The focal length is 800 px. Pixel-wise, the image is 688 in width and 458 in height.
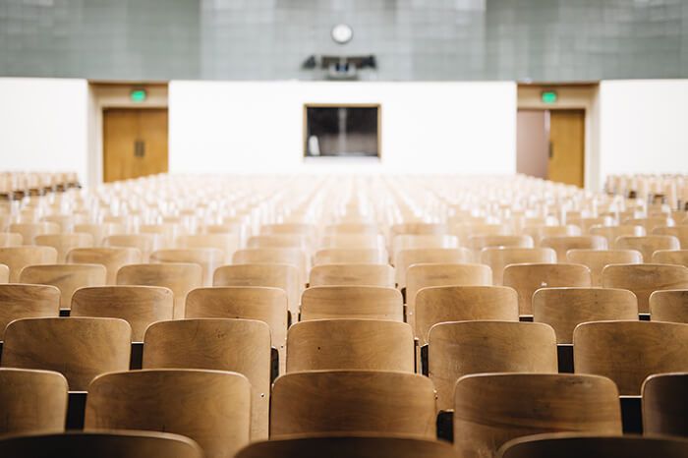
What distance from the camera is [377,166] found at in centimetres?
1966

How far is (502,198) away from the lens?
10055mm

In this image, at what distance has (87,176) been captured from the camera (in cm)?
1958

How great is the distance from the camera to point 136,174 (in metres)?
21.4

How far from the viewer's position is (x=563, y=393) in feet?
6.77

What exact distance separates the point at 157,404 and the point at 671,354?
1.70 m

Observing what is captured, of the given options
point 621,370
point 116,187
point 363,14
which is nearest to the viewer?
point 621,370

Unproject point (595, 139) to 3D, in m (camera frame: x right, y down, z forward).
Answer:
(6.27, -2.25, 20.09)

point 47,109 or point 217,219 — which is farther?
point 47,109

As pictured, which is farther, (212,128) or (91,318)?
(212,128)

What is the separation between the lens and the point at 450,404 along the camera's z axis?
273 cm

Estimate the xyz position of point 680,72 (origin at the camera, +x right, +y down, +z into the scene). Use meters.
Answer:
(7.94, -3.70, 18.98)

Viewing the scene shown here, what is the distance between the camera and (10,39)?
1891 centimetres

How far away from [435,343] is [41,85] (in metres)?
18.3

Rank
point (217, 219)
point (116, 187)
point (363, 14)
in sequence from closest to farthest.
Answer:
1. point (217, 219)
2. point (116, 187)
3. point (363, 14)

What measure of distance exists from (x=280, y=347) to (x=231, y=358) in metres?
0.72

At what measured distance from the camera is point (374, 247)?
5.52m

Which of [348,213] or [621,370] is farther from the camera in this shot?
[348,213]

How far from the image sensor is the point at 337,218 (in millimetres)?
7430

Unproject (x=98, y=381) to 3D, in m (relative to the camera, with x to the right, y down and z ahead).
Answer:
(-0.64, 0.40, 2.10)

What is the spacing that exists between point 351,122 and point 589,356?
56.4ft

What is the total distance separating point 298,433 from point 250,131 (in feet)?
58.6

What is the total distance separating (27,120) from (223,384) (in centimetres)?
1885
